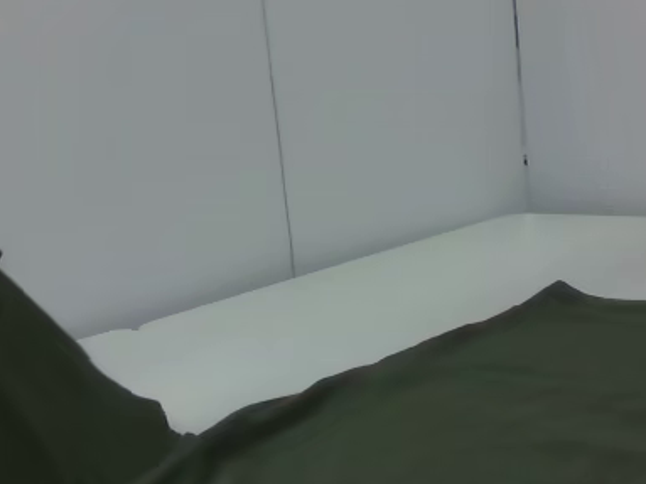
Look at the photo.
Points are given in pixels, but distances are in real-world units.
- line length pixel (x=272, y=209) to pixel (x=645, y=236): 15in.
- estimated depth of pixel (x=645, y=236): 44in.
- depth at pixel (x=425, y=150): 49in.
- lens-to-pixel (x=314, y=132) distance: 45in.
